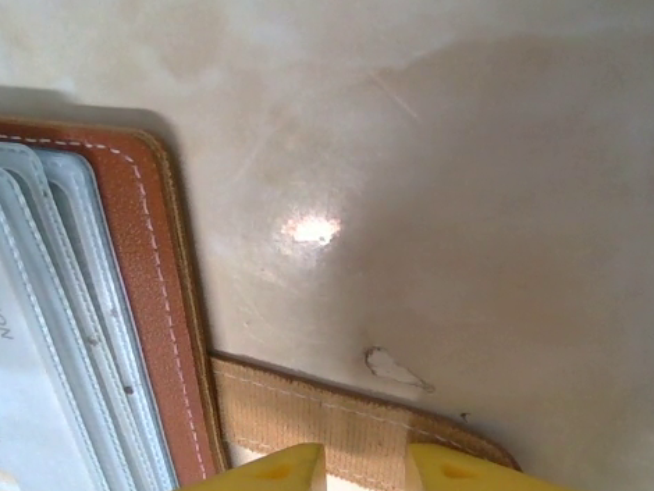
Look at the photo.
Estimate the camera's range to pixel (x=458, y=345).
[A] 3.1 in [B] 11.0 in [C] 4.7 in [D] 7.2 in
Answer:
[A]
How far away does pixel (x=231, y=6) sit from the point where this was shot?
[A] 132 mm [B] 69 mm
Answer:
[B]
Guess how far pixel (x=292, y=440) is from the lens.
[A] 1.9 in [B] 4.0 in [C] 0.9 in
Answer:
[B]
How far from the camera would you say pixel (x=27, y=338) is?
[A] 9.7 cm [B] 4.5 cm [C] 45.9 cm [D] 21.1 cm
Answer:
[A]
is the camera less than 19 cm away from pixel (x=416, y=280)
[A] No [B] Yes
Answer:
[B]
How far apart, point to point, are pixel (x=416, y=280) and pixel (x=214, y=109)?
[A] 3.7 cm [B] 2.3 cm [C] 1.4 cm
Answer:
[A]
